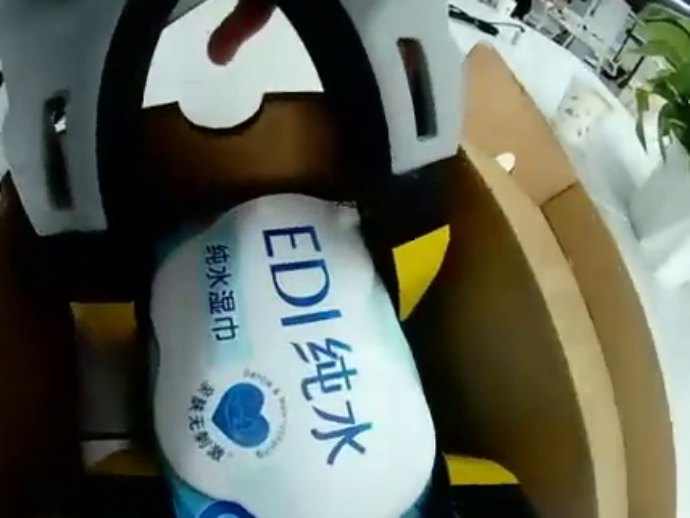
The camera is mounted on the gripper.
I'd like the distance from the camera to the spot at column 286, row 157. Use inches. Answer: 4.8 in
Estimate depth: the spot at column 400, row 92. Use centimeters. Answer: 7.2 cm
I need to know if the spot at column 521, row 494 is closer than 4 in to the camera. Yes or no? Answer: Yes
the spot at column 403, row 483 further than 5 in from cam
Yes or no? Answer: No
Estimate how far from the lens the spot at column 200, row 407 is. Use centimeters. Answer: 6.9 cm
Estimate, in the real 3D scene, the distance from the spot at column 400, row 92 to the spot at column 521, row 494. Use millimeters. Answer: 104 mm
